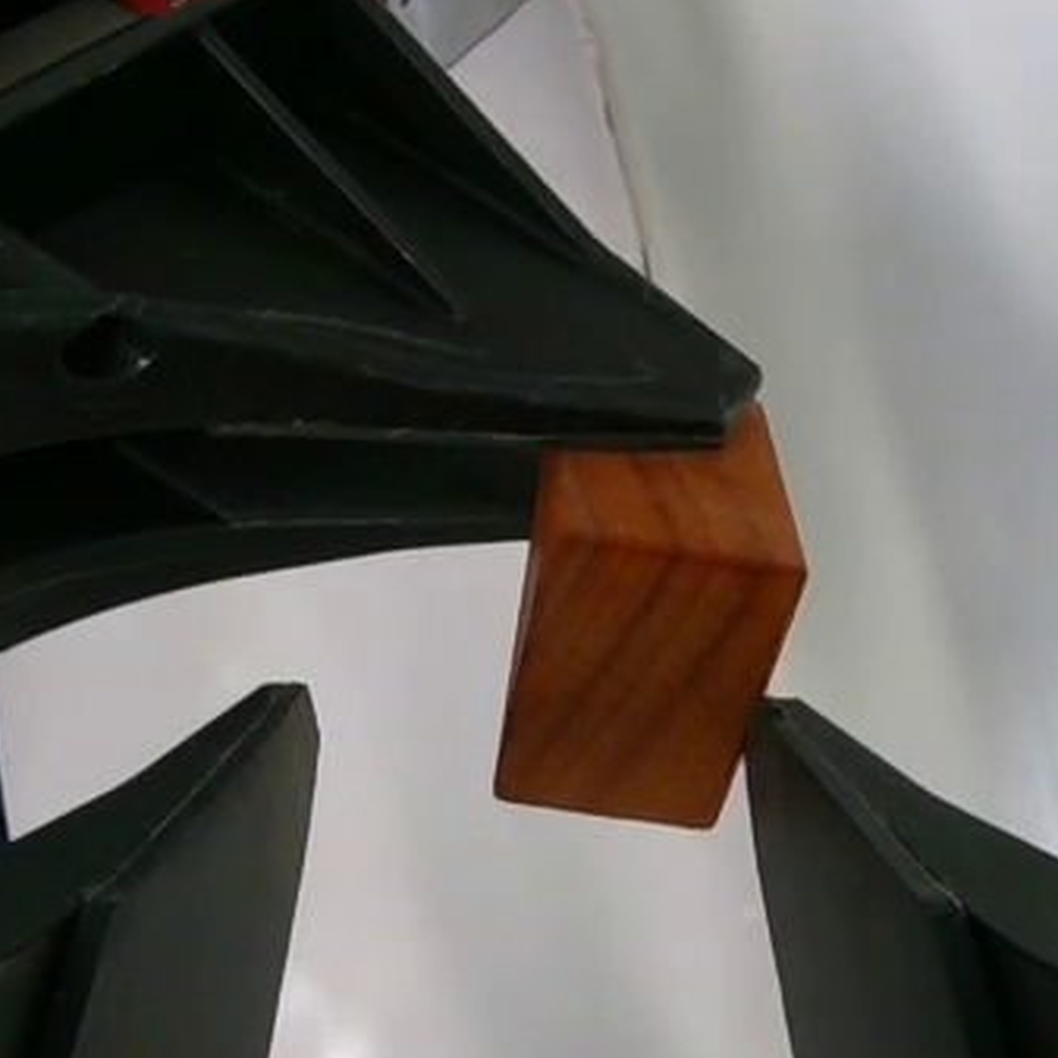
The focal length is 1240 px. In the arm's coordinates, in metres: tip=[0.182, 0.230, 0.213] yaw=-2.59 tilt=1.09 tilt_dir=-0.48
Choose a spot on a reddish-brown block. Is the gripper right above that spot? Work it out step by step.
Reddish-brown block: pixel (667, 557)
Spot straight below the gripper: (519, 733)
Offset right in the image ≈ 0.022 m
Offset up in the image ≈ 0.021 m
Image right, in the arm's axes = (cos(yaw), sin(yaw)) = (cos(-2.59), sin(-2.59)) = (-0.852, -0.524)
Image up, in the arm's axes = (-sin(yaw), cos(yaw)) = (0.524, -0.852)
Move = offset right * image right + offset up * image up = 0.022 * (-0.852, -0.524) + 0.021 * (0.524, -0.852) = (-0.008, -0.029) m
New position = tip + move = (0.182, 0.230) + (-0.008, -0.029) = (0.174, 0.201) m
Length of the move = sqrt((-0.008)^2 + (-0.029)^2) = 0.030 m
Lined up (within 0.02 m)? 0.030 >= 0.02, so no
